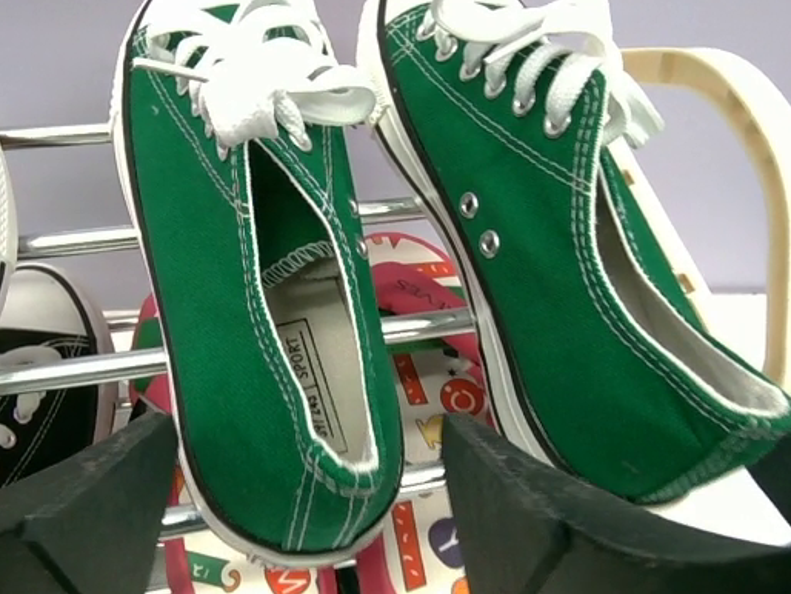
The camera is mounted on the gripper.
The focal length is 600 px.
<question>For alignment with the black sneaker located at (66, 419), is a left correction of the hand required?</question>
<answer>Yep.</answer>
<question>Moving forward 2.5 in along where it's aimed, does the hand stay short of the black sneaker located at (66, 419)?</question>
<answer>Yep.</answer>
